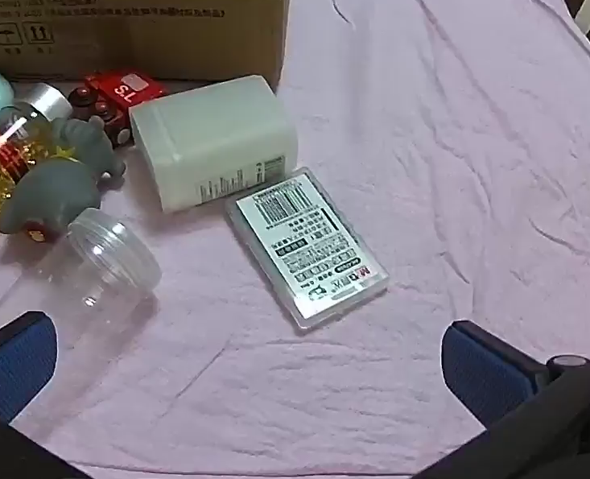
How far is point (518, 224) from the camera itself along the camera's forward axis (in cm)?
34.5

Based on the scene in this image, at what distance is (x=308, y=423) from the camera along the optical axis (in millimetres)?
276

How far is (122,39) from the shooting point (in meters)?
0.360

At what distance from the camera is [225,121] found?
1.066 ft

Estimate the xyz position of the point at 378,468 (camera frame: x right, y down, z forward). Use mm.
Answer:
(40, 107, 265)

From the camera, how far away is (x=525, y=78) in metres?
0.419

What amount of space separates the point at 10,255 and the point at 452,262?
24.9 centimetres

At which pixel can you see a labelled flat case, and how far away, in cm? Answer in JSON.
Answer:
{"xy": [308, 247], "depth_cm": 31.9}

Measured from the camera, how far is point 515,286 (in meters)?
0.322

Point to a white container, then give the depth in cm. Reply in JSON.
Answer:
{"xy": [220, 142], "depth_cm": 31.7}

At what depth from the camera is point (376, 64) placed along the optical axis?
41.9cm

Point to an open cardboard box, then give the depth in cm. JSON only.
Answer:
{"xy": [111, 34], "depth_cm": 35.7}

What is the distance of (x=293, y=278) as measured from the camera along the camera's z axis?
30.9 cm

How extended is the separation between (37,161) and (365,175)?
0.639 feet

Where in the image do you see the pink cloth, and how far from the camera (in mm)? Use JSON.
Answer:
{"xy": [473, 130], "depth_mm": 386}

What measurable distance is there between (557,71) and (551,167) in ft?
0.354

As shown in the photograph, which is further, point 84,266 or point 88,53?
point 88,53

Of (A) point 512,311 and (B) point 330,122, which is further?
(B) point 330,122

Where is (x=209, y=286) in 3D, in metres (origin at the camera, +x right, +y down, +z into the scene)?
(-0.045, 0.025, 0.314)

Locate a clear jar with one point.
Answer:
[111,263]

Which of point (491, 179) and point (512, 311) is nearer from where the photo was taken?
point (512, 311)

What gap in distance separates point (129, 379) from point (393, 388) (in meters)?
0.129
